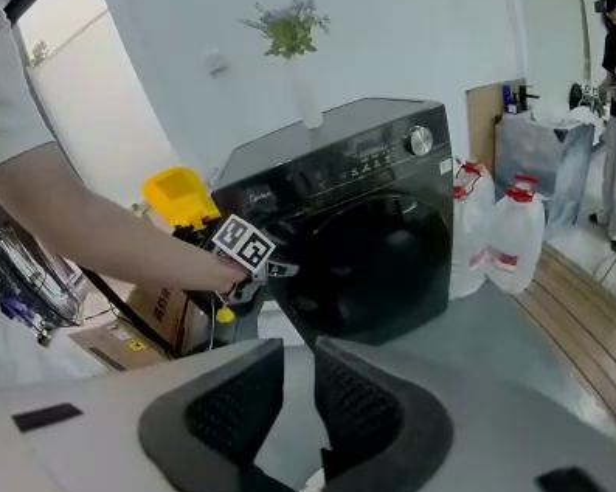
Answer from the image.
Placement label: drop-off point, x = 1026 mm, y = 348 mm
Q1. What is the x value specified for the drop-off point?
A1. The x value specified for the drop-off point is 1026 mm.

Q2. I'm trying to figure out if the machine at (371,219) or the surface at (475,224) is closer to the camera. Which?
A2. the machine at (371,219)

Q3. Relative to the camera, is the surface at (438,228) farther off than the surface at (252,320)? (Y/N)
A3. N

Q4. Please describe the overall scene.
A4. A black front-loading appliance stands against a pale wall, with a vase of greenery on top of it and clear jugs with red caps beside it. A person's arm extends from the left, holding a device that bears a black-and-white square marker. Dark gripper fingers are visible in the foreground, and cardboard boxes and a yellow object are on the left.

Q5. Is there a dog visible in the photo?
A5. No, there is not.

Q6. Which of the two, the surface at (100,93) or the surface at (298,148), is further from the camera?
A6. the surface at (100,93)

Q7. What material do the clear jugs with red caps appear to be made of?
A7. The jugs appear to be made of translucent plastic.

